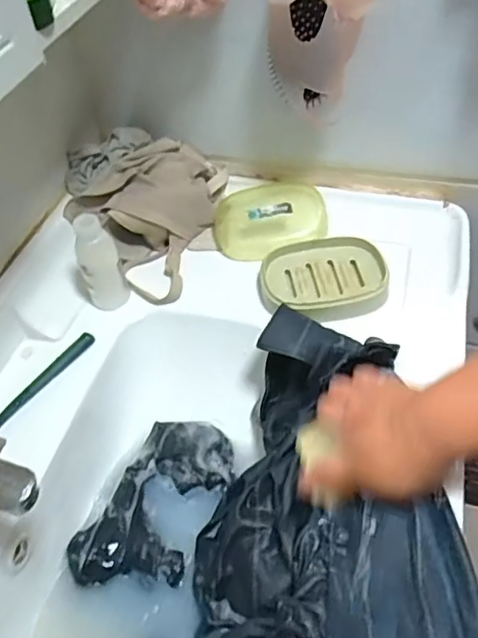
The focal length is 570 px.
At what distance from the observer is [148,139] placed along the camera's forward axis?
0.66 m

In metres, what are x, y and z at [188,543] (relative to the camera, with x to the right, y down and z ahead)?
(-0.046, 0.204, 0.557)

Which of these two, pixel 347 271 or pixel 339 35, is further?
pixel 347 271

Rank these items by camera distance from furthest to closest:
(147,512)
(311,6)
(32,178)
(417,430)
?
1. (32,178)
2. (147,512)
3. (311,6)
4. (417,430)

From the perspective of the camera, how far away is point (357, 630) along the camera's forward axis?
16.93 inches

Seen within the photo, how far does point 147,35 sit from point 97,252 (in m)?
0.27

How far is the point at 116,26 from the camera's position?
61.5 cm

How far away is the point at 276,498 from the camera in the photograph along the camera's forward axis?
53.2 centimetres

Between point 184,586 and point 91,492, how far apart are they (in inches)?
4.99

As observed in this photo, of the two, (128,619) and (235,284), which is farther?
(235,284)

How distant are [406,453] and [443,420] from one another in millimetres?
40

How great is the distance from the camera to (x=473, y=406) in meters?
0.39

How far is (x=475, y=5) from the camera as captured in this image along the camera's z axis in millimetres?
483

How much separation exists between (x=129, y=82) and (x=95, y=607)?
0.56 metres

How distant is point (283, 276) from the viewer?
618 mm

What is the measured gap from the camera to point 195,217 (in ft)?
2.19

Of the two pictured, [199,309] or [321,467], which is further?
[199,309]

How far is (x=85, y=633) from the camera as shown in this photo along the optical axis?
51.9 cm

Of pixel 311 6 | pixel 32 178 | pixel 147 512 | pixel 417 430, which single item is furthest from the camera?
pixel 32 178

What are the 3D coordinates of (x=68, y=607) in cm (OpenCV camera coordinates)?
(-14.7, 24.4, 52.8)

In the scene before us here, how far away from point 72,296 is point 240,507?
0.28 m

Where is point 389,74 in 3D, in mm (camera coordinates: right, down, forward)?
(166, -267, 597)

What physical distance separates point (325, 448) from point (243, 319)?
16.7cm
